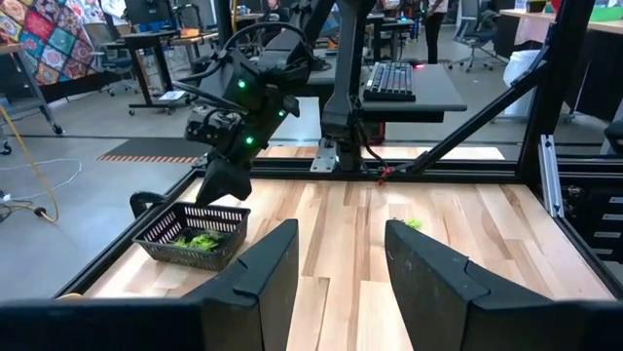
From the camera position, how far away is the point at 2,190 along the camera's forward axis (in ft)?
8.653

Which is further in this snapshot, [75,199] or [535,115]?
[75,199]

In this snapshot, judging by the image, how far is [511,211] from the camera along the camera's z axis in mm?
557

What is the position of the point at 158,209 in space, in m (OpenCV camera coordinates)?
(-0.310, 0.061, 0.623)

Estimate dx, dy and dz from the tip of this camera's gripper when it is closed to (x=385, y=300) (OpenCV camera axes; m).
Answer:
(0.084, 0.142, 0.305)

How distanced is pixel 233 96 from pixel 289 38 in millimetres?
146

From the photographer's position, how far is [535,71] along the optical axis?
529 mm

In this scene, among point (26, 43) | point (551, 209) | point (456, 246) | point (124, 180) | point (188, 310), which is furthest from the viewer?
point (26, 43)

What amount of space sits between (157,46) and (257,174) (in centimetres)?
405.6

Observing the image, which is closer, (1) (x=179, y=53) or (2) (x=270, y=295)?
(2) (x=270, y=295)

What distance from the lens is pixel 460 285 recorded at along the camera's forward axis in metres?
0.063

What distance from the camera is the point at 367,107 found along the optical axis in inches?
36.47

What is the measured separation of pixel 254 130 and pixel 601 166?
27.06 inches

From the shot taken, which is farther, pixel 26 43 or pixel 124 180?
pixel 26 43

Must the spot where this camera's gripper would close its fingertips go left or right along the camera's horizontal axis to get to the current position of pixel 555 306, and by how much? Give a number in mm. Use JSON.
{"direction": "right", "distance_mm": 21}

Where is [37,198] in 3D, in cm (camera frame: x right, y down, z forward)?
(-222.2, 16.0, 250.3)

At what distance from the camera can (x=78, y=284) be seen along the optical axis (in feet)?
1.504

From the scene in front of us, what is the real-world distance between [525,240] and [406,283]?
1.679ft

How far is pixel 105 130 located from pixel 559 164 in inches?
173.06

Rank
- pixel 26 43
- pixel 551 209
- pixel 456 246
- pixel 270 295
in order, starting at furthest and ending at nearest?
pixel 26 43 > pixel 551 209 > pixel 456 246 > pixel 270 295

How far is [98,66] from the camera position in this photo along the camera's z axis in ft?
17.538

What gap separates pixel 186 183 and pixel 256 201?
0.185m

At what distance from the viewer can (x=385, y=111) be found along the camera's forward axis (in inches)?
36.33

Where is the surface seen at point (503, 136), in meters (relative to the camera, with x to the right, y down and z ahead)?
(1.685, -0.377, 2.784)

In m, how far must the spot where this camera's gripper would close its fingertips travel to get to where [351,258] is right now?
0.395

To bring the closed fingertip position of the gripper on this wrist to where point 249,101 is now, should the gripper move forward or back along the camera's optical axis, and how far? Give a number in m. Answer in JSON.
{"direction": "forward", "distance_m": 0.302}

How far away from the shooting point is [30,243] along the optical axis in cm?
200.5
